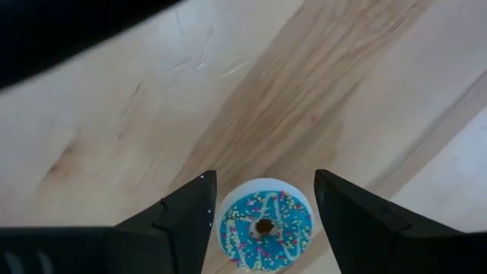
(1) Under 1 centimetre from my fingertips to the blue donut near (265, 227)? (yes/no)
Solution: no
